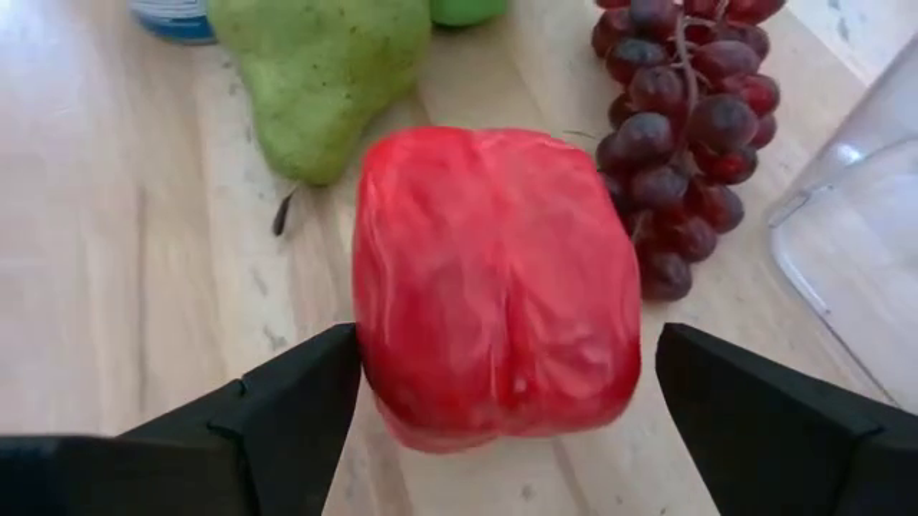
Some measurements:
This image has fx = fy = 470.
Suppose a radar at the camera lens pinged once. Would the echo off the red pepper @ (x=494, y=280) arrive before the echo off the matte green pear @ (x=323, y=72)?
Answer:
yes
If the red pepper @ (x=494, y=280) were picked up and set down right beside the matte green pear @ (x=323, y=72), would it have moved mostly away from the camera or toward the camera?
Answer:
away from the camera
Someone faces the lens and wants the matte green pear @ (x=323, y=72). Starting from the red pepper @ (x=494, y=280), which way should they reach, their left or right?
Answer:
right
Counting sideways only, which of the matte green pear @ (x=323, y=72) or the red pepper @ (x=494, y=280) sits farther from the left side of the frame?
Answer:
the red pepper
